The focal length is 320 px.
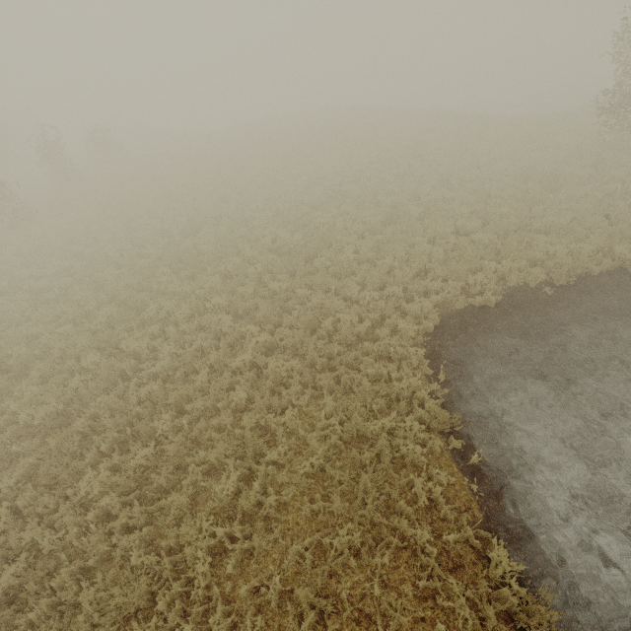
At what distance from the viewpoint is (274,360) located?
25.3ft

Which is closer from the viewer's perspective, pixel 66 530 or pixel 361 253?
pixel 66 530

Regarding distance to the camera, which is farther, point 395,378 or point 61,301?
point 61,301

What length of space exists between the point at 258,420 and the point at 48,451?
4.39 metres

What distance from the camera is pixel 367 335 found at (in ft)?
28.8

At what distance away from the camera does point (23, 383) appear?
8438mm

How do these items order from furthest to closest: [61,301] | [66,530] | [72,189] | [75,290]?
[72,189] > [75,290] > [61,301] > [66,530]

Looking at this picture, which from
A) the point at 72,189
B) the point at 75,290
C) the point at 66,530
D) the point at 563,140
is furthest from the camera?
the point at 72,189

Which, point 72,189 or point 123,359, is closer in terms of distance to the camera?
point 123,359

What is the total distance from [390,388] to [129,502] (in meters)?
5.66

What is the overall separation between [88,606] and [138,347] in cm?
571

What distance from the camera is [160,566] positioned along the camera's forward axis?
16.5 ft

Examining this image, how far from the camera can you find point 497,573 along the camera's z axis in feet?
14.3

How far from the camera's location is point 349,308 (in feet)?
32.0

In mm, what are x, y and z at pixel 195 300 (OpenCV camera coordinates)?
(-3818, -487, 10055)

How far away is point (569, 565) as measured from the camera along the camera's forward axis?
188 inches

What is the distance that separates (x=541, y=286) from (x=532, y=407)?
4.55 m

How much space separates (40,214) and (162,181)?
23.4ft

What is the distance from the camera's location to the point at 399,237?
12.1 m

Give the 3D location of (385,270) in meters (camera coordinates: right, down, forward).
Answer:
(2.30, -1.48, 10.43)
